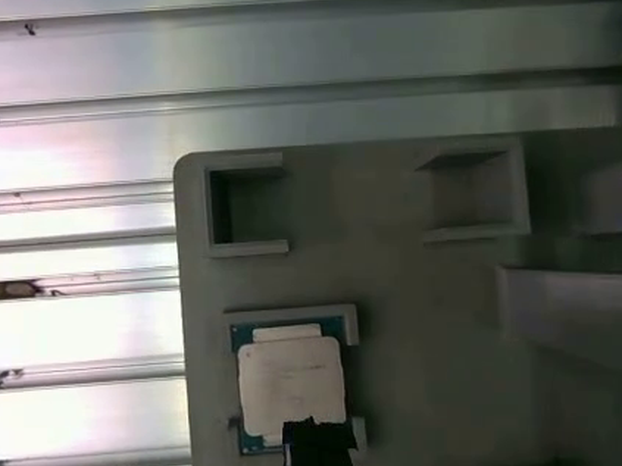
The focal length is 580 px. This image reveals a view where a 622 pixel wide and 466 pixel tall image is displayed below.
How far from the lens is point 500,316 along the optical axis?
0.264 metres

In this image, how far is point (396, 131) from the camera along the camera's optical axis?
0.269m

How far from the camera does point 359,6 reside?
27.1cm

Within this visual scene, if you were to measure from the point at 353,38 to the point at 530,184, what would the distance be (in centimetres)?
10.5

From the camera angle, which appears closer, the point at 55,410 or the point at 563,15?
the point at 55,410

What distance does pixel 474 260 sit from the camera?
26.4 cm

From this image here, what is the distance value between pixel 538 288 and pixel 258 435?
0.421ft

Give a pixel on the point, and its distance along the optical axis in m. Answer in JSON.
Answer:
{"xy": [312, 428], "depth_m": 0.157}

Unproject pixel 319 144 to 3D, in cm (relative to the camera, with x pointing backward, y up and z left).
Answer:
(-26.6, 4.0, -0.4)

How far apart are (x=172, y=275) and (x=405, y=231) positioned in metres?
0.106

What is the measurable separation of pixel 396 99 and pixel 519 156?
2.65 inches

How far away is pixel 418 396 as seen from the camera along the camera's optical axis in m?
0.261

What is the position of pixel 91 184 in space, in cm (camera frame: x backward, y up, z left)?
(-25.9, 2.2, 10.0)

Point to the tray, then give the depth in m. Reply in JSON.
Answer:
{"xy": [430, 319], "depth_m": 0.262}

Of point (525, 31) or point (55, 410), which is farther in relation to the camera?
point (525, 31)

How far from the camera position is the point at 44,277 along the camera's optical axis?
25.7 centimetres

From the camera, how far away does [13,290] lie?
0.846 feet

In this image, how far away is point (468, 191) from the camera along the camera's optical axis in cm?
26.5
